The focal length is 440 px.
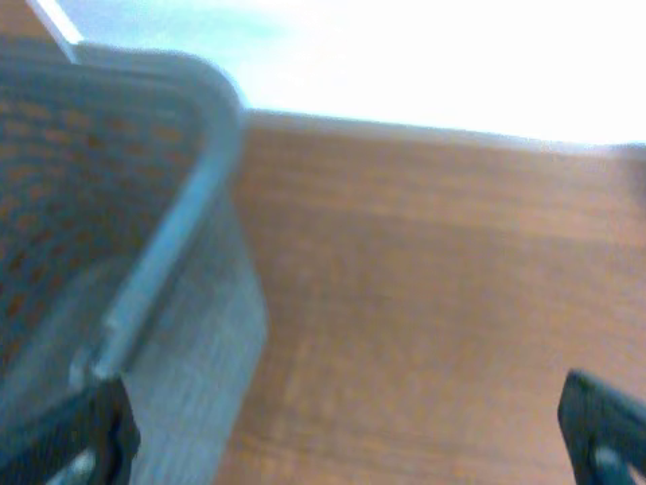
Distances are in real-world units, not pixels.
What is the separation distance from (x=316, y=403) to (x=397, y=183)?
27.7 cm

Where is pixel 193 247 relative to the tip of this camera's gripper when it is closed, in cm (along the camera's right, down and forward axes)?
(-6.1, -3.2, 9.9)

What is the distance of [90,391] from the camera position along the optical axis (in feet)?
0.279

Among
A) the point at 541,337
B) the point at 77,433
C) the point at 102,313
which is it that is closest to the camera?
the point at 77,433

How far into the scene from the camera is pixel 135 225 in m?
0.441

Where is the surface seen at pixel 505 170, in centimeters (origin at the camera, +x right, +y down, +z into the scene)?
(22.7, -9.0, 53.1)

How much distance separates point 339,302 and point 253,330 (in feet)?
0.361

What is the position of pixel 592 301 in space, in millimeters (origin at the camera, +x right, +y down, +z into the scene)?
(278, 60, 432)

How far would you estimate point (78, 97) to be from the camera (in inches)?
11.59

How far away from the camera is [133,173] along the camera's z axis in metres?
0.355

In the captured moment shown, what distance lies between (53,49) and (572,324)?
1.597 ft

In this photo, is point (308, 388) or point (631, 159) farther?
point (631, 159)

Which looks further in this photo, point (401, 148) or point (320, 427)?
point (401, 148)

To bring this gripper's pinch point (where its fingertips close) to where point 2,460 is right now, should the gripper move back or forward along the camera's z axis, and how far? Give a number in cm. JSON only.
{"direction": "back", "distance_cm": 3.0}

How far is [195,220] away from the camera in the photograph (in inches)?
7.66

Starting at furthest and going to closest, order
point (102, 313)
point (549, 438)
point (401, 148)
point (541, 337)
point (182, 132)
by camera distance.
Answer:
point (401, 148) > point (102, 313) > point (541, 337) > point (549, 438) > point (182, 132)

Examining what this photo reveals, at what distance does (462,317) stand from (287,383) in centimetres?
19.0

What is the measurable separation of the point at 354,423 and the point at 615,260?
326 mm

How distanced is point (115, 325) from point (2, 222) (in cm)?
32.2

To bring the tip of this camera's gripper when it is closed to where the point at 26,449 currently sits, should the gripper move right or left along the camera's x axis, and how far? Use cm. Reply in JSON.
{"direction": "left", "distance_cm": 5.0}

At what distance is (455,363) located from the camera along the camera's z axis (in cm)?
42.2

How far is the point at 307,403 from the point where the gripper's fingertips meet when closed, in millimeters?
351

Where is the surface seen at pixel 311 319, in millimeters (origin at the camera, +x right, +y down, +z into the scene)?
(-12, 82, 468)

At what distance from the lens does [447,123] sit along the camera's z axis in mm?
576

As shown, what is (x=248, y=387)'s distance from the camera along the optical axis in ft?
1.445

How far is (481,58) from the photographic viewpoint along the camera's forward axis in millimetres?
483
